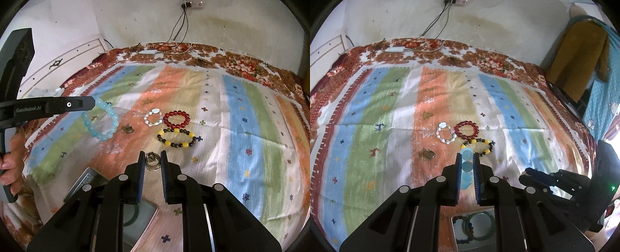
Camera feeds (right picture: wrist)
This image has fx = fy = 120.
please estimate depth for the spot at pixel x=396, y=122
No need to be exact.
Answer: 30cm
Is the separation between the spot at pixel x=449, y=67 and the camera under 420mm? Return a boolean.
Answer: false
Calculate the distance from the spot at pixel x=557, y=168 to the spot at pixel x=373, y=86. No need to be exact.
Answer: 84cm
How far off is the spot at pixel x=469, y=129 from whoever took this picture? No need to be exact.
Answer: 37cm
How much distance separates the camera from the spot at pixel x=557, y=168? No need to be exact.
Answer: 37cm
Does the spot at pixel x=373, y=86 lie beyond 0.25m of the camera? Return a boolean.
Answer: true
